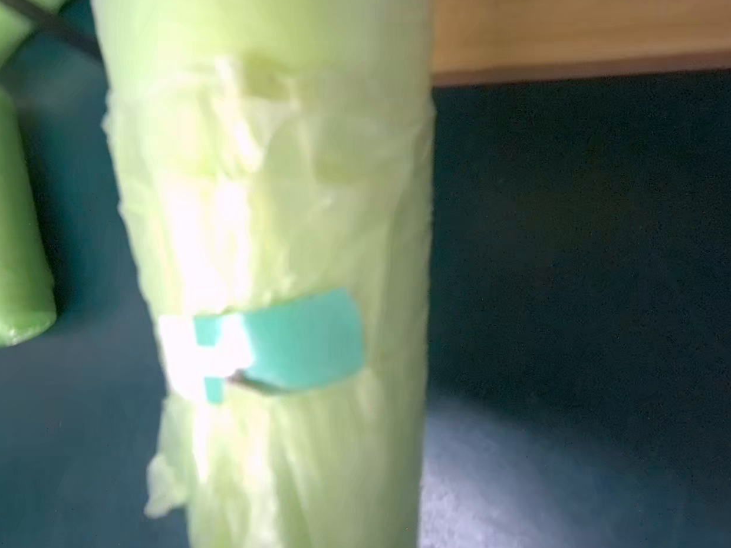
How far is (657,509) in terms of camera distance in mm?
139

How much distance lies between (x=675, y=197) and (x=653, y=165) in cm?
1.1

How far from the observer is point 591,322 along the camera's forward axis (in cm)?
14.5

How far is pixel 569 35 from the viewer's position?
0.14m

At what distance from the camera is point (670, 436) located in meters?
0.14

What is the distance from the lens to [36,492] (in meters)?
0.21

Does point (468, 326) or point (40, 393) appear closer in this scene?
point (468, 326)

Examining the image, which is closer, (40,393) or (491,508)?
(491,508)

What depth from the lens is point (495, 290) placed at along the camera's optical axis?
0.15m

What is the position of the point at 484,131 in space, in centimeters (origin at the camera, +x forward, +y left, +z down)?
(15.5, -4.2, -4.8)

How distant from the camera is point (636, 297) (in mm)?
142

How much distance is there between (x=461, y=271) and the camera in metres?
0.15

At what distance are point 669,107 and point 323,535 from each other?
15.5cm

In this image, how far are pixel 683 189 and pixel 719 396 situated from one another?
5.8 cm

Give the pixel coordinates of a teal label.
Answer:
[300,345]

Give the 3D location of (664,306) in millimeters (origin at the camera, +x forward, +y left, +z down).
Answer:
(141, -90, 10)

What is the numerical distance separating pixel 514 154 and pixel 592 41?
3.7cm
